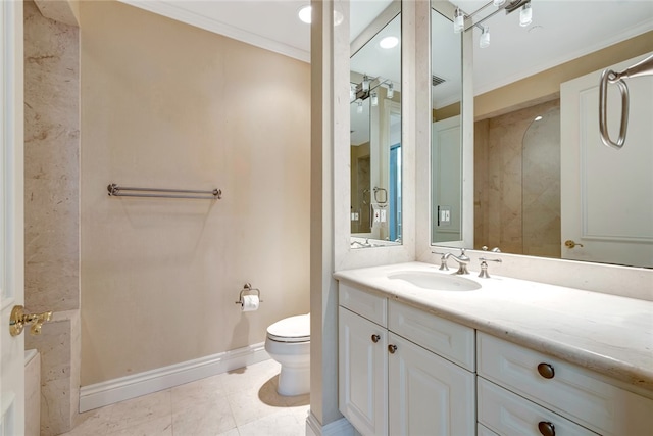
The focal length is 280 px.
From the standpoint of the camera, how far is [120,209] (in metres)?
1.77

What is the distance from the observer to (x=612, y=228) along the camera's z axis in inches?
41.6

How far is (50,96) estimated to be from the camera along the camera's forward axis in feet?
5.03

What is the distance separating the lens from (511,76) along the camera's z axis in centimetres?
136

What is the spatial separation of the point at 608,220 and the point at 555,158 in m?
0.31

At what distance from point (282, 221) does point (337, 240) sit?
1.02 m

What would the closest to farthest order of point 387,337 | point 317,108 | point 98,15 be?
point 387,337, point 317,108, point 98,15

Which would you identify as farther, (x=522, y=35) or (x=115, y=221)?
(x=115, y=221)

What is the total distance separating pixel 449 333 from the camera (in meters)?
0.89

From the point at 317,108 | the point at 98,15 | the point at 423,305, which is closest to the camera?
the point at 423,305

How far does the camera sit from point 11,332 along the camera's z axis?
0.62m

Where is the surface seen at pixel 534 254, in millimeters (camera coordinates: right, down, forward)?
(942, 167, 1259)

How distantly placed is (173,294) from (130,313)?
264 mm

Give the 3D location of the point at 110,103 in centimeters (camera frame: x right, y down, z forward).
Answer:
(-135, -71, 173)

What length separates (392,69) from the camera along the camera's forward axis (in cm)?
178

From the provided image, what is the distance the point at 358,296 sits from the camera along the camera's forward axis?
129cm

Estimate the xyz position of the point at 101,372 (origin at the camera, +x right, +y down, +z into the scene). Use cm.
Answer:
(-139, 95, 171)

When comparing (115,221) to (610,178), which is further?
(115,221)

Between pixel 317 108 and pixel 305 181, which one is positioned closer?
pixel 317 108

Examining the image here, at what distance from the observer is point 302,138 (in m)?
2.43

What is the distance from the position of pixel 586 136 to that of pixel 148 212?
7.79 ft

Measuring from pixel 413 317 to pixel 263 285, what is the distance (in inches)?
59.7

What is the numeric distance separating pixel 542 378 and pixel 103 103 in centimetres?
242
